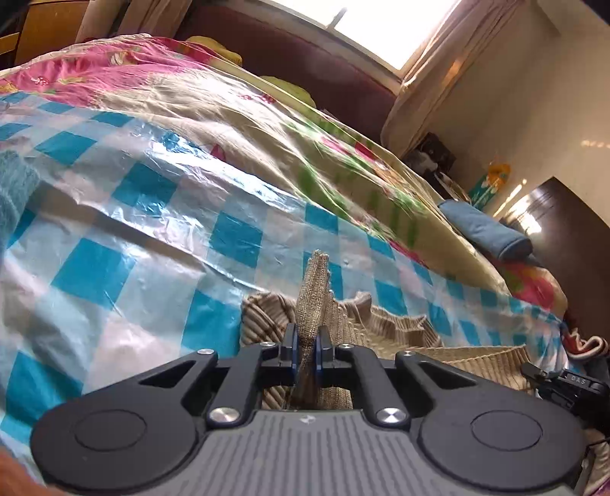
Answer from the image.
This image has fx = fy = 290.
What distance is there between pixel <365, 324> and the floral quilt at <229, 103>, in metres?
Around 0.487 metres, point to point.
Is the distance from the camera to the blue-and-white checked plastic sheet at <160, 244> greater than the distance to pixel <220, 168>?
No
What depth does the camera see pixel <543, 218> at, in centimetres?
It's about 111.0 centimetres away.
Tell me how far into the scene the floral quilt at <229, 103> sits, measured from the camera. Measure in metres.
Somewhere near 0.491 metres.
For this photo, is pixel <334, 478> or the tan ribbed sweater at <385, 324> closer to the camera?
pixel <334, 478>
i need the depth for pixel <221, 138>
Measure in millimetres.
Close to 380 millimetres.
